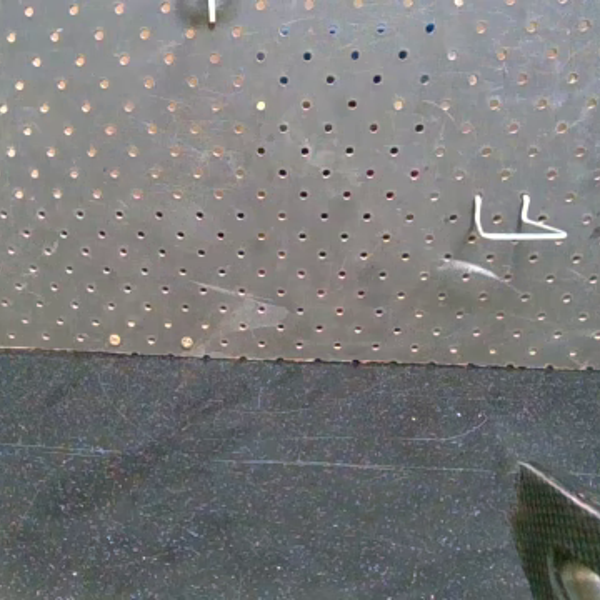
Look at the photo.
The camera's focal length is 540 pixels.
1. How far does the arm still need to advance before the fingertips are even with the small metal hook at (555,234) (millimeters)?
About 242 mm.
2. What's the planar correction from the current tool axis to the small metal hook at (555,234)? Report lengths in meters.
0.172 m right; 0.032 m down.
